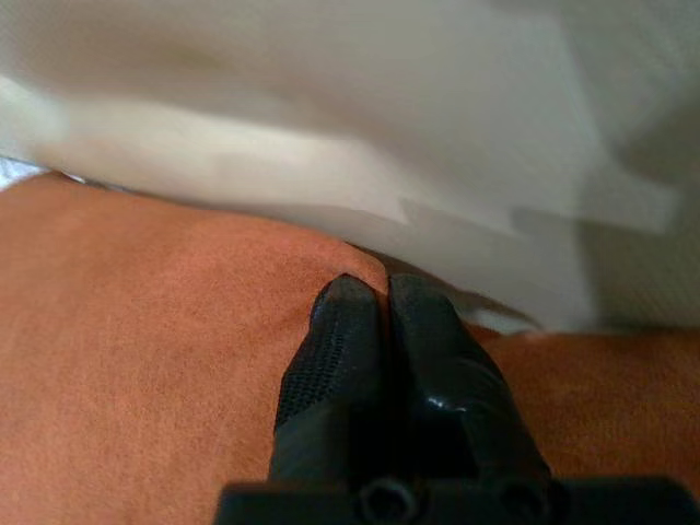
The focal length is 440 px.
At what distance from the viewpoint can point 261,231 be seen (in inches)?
4.82

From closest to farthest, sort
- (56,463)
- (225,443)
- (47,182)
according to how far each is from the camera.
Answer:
(225,443) → (56,463) → (47,182)

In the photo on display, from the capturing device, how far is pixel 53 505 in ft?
0.34

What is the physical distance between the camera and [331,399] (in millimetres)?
61

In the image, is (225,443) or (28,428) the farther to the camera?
(28,428)

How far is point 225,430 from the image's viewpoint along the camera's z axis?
0.09 m

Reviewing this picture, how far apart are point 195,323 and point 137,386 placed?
0.063 feet

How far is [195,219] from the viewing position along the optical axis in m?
0.14

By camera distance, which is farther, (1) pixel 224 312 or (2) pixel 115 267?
(2) pixel 115 267

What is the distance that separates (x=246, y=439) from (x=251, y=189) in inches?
2.69

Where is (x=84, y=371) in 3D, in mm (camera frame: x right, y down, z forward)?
(-69, 29, 115)

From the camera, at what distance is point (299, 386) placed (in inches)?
2.51

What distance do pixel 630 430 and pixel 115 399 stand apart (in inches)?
4.42

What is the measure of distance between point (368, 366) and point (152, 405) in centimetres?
6.0

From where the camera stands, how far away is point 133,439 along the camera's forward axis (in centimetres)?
9.7

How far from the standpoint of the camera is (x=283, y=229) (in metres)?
0.12

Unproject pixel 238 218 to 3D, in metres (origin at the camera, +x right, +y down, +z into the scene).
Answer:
(-0.033, -0.012, 0.131)
